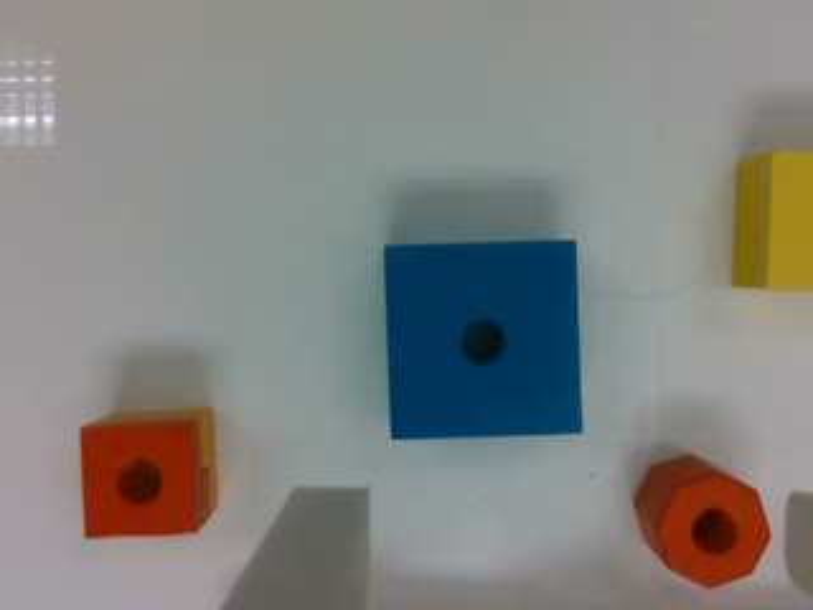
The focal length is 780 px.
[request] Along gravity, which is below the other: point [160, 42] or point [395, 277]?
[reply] point [160, 42]
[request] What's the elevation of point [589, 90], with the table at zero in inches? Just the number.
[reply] 0.0
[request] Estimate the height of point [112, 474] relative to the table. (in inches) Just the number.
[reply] 1.1
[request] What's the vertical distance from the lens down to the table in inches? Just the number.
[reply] 12.1
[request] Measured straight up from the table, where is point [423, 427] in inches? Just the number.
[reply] 1.1
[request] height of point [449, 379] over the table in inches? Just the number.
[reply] 1.1
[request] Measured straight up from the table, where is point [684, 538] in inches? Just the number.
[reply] 1.1
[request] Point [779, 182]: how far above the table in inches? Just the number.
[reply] 1.1
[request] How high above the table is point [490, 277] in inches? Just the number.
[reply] 1.1
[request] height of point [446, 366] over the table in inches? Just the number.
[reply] 1.1
